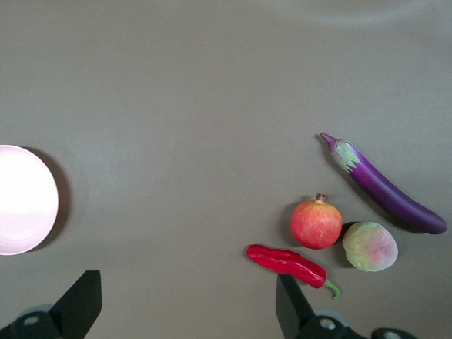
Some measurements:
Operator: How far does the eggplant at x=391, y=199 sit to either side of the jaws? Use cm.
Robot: Right by 29.8 centimetres
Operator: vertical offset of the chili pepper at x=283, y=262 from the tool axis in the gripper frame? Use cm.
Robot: Down by 10.5 centimetres
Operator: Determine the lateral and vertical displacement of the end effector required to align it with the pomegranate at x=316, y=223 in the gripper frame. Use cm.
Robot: Right by 17.2 centimetres / down by 3.2 centimetres
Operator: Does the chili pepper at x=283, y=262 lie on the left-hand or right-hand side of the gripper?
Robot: Right
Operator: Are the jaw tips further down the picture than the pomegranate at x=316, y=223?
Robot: Yes
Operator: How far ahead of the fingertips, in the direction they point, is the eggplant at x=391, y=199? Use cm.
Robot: 30.3 centimetres
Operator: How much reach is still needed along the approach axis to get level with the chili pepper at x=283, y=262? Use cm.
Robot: 31.7 centimetres
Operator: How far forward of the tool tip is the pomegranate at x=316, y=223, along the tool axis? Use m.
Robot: 0.282 metres
